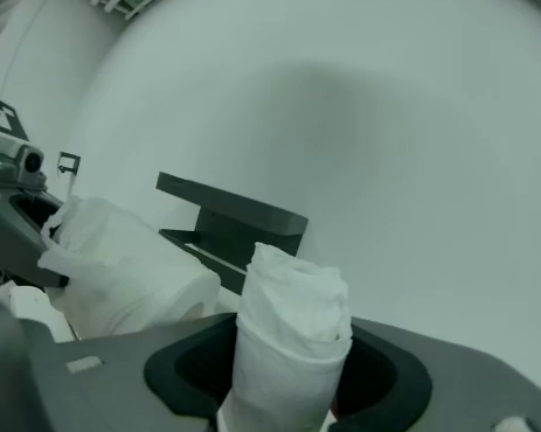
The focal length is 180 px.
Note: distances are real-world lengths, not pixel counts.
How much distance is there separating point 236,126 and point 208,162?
0.236ft

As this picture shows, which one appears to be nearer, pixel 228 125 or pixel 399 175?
pixel 399 175

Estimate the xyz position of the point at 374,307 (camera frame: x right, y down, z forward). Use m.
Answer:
(0.119, 0.105, 0.167)

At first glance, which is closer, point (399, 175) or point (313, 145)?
point (399, 175)

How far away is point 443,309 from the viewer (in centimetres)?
13.2

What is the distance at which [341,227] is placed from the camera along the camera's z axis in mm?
193

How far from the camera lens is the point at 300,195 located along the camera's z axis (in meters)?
0.21

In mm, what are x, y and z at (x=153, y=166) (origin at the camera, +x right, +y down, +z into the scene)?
(-240, -104, 329)

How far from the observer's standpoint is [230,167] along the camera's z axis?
0.26 metres

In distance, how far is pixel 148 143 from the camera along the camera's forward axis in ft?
1.14

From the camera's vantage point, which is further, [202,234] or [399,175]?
[202,234]

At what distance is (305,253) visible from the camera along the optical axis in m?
0.20

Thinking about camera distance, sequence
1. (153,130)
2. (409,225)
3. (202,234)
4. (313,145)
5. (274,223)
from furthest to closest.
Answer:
(153,130) → (202,234) → (313,145) → (409,225) → (274,223)

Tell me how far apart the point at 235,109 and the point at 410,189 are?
280mm

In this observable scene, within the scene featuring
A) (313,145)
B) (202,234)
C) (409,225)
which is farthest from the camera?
(202,234)

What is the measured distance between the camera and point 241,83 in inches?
10.72

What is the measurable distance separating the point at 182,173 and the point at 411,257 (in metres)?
0.36

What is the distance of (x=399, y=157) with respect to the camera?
0.17m

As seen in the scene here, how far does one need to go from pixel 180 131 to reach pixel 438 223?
1.416 ft

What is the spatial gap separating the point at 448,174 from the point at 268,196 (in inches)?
8.96

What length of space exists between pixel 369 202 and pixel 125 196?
19.28 inches

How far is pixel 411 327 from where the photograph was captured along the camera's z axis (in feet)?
0.47

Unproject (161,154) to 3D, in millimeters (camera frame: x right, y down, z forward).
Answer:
(-219, -124, 323)
